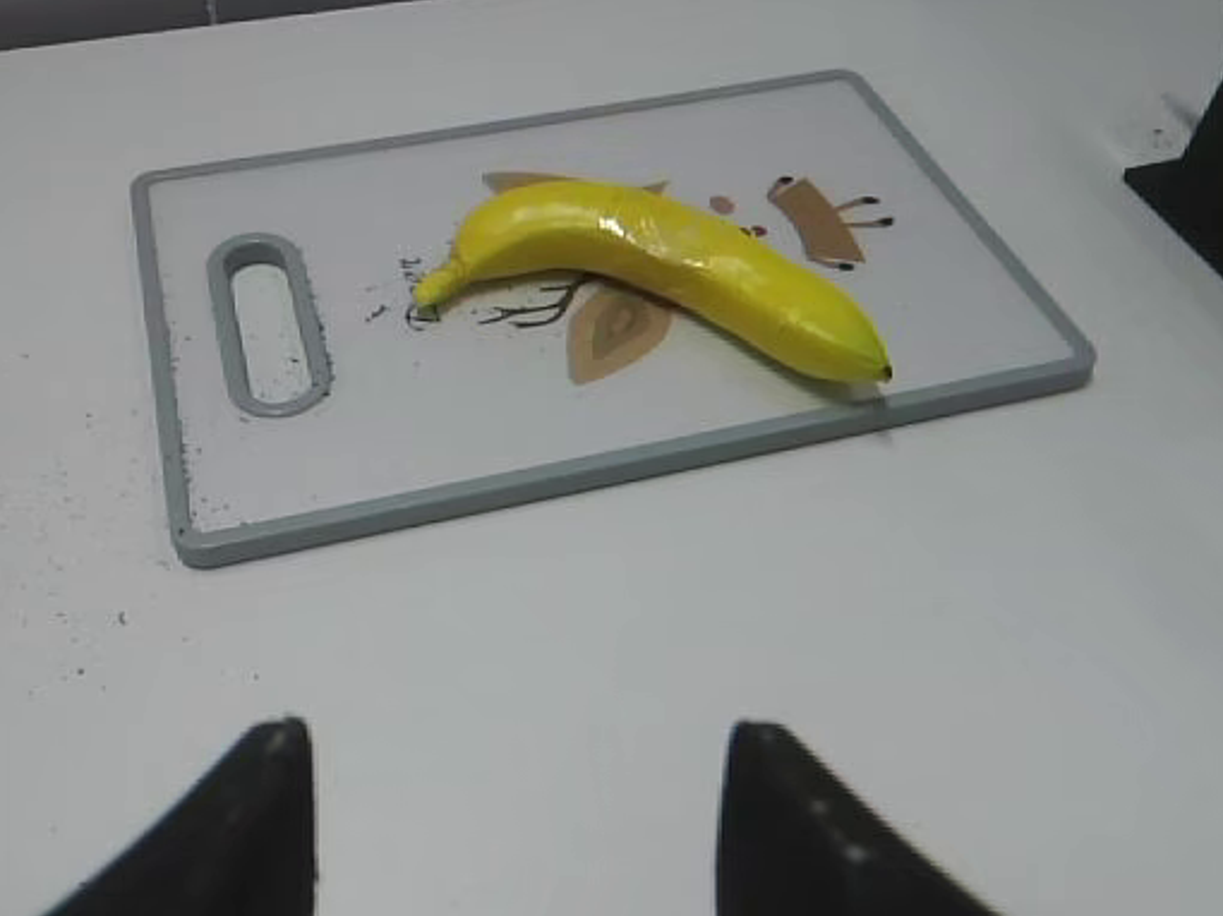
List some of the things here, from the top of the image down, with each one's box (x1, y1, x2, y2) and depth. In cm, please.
- white cutting board: [134, 74, 1094, 566], 45.5 cm
- yellow banana: [415, 180, 892, 381], 46.1 cm

